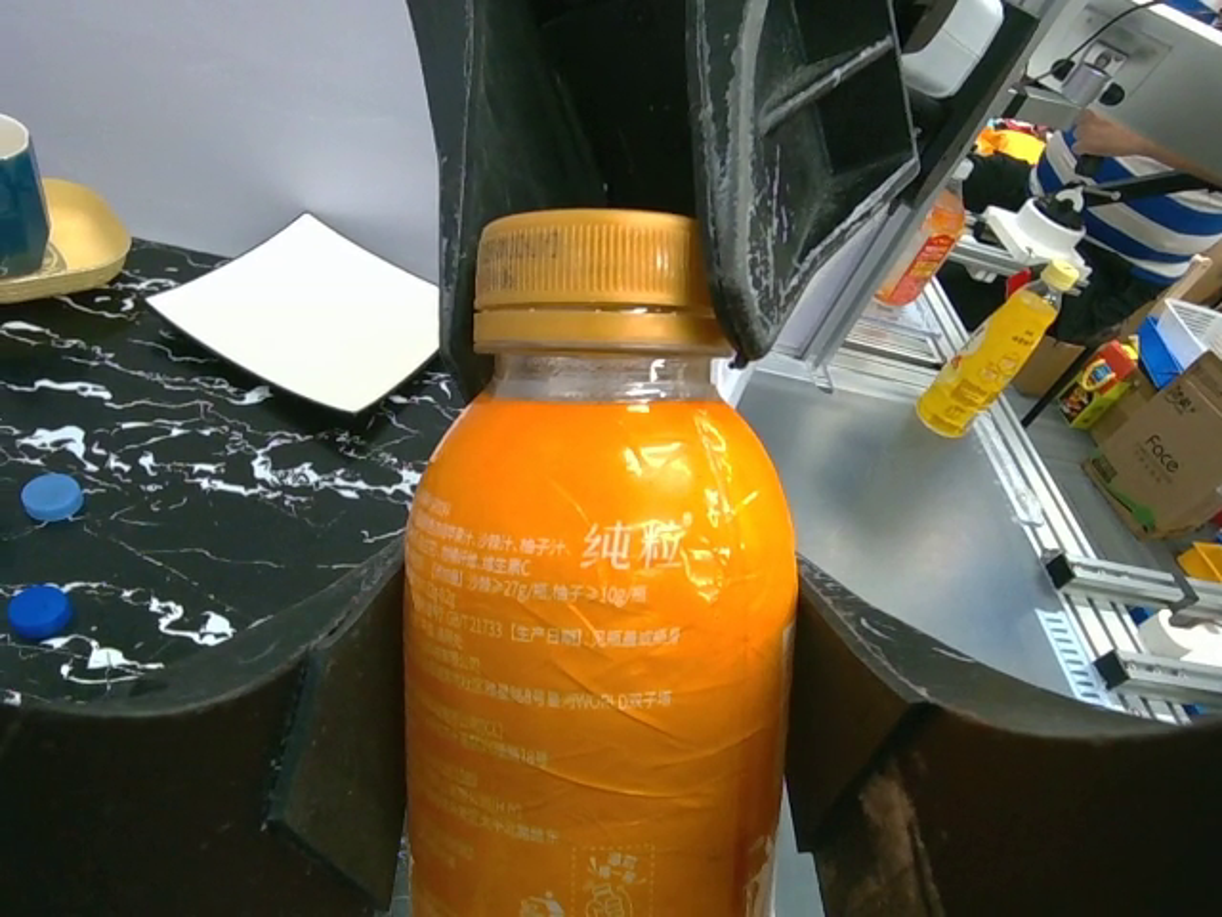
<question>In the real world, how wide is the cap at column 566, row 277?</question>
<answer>~18 millimeters</answer>
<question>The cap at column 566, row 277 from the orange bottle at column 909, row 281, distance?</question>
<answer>~1047 millimeters</answer>
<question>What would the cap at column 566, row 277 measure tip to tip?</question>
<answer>~34 millimeters</answer>
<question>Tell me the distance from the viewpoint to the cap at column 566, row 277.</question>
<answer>~100 millimeters</answer>
